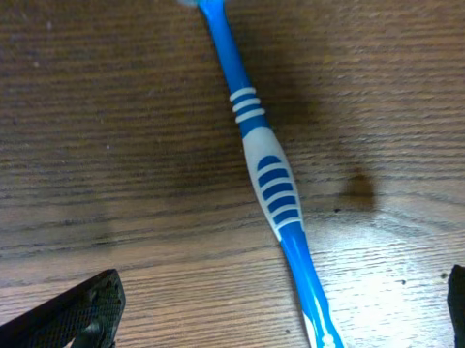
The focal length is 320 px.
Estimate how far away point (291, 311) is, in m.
0.124
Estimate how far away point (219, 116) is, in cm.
10.5
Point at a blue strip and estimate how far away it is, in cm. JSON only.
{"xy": [280, 188], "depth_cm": 9.9}
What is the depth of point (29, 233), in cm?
10.5
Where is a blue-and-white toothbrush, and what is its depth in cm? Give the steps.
Location: (267, 162)
Edges: (250, 177), (288, 163)
Size in pixels = √((288 - 250)² + (177 - 163)²) = 40 px
True size ≈ 1.3 cm
Depth = focal length × true size / size in pixels = 320 × 1.3 / 40 = 10.4 cm
